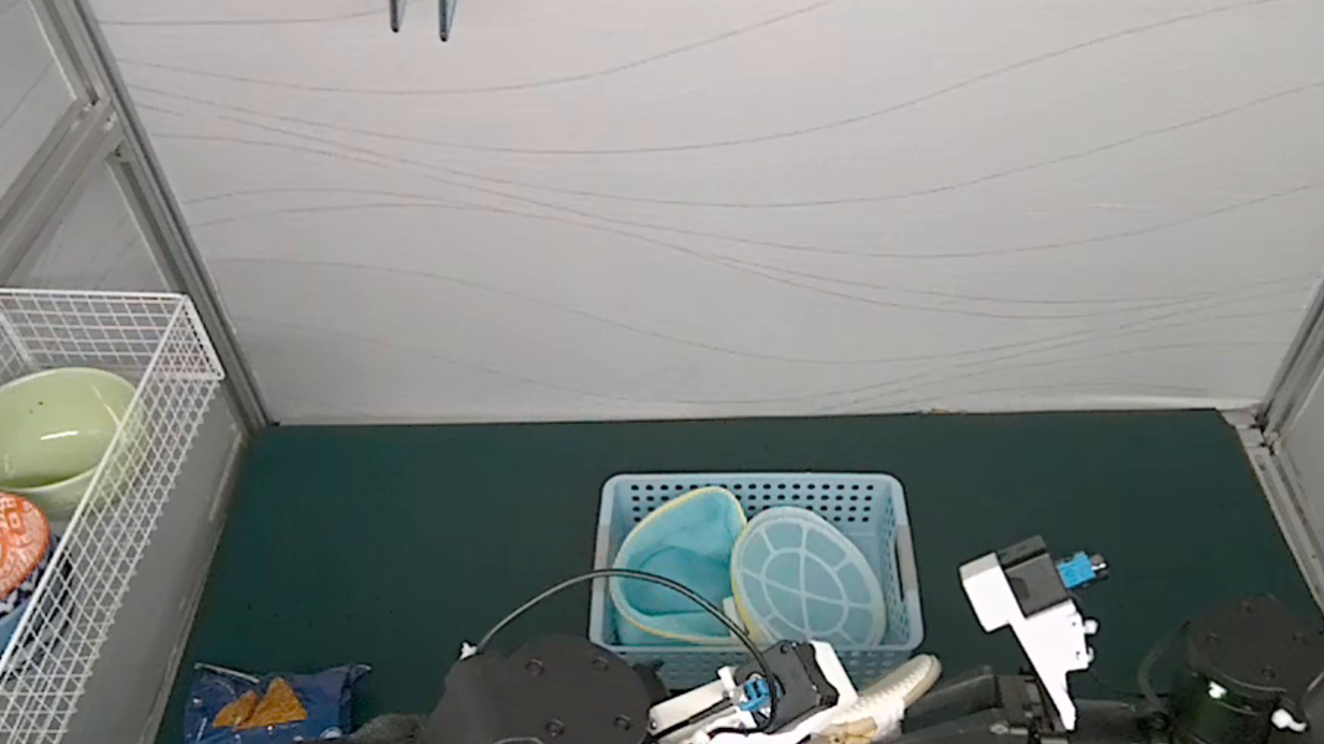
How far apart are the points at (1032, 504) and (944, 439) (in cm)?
14.4
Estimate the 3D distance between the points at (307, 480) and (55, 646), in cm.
59.1
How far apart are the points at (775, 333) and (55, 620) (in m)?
0.773
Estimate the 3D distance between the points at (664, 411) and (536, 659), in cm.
90.3
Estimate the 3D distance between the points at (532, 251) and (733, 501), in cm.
33.8
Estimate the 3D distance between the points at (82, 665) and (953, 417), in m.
0.928
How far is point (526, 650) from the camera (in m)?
0.400
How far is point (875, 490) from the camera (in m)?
1.081
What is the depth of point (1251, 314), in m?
1.164
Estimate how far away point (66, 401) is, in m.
0.734
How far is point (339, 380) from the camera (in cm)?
122.4
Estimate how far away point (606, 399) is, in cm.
126.4
